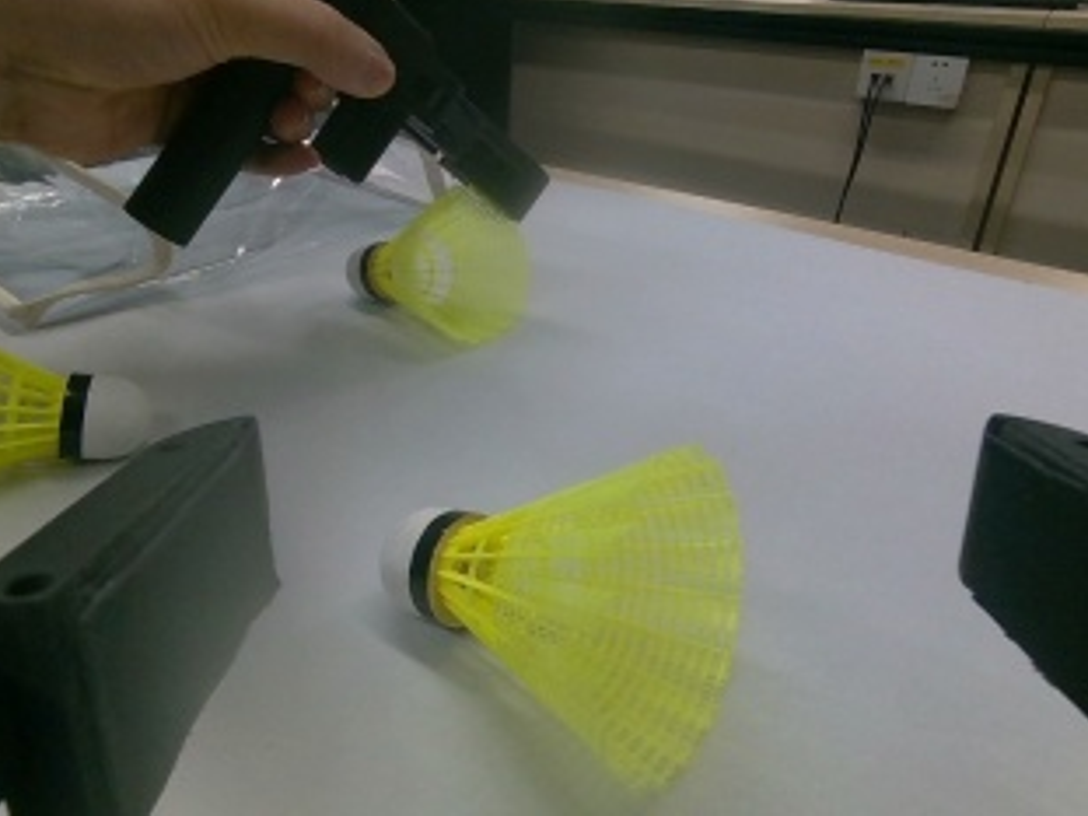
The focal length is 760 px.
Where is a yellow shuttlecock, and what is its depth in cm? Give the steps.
Pixel: (526, 583)
Endpoints: (518, 678), (699, 450)
Span in the image = √((699 - 518)² + (678 - 450)²) = 291 px
Physical span ≈ 5.7 cm
Depth = focal length · physical span / span in the image = 760 · 5.7 / 291 = 14.9 cm
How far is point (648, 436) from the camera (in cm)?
26.0
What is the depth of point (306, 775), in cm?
15.1
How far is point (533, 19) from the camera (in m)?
1.765
